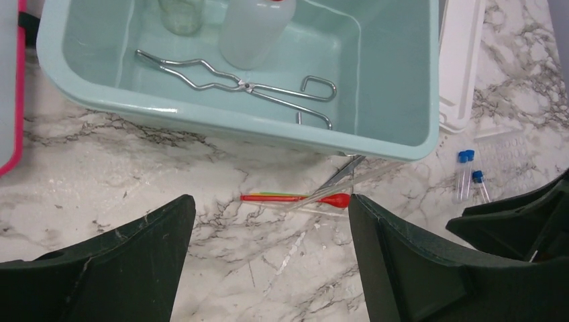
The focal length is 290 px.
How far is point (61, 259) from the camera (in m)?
0.067
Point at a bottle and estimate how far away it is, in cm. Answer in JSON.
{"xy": [257, 18], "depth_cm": 25.8}
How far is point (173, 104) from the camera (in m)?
0.177
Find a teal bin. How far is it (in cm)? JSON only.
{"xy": [362, 43], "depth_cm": 34.7}
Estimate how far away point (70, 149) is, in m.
0.275
